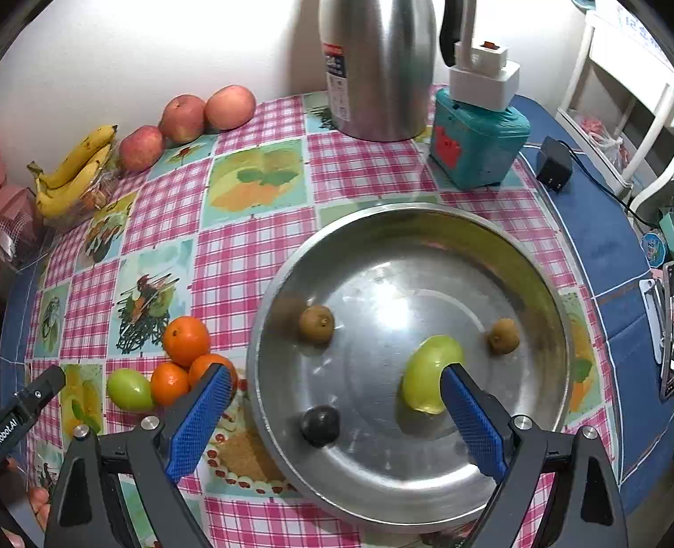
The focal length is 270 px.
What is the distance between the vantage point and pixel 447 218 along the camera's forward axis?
0.201 meters

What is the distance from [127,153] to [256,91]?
223 mm

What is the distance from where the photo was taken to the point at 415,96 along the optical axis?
24.5 centimetres

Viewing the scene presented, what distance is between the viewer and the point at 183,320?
0.603 feet

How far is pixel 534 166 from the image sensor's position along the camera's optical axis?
0.875 feet

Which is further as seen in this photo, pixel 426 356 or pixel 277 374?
pixel 277 374

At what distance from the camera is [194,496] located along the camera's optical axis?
0.144 metres

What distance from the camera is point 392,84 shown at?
0.752 feet

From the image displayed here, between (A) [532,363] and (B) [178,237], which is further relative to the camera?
(B) [178,237]

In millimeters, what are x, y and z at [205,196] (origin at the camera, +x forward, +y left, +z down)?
(276, 149, -90)

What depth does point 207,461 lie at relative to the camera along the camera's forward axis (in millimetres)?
160

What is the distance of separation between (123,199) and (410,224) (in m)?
0.403

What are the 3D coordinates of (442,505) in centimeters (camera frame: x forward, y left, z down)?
(12.0, -7.0, 15.0)

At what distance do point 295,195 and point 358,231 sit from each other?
9.1cm

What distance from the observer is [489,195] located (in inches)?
9.79

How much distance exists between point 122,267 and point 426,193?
1.156 feet

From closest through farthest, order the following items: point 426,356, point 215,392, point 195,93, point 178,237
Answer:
1. point 215,392
2. point 426,356
3. point 178,237
4. point 195,93

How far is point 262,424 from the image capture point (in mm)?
145

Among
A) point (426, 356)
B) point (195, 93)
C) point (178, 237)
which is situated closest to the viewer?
point (426, 356)

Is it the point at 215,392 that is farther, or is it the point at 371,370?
the point at 371,370

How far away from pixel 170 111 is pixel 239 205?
23.0 cm

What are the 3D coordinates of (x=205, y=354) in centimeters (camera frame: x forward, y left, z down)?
(17.7, 9.7, 5.8)

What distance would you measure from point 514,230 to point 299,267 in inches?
8.22
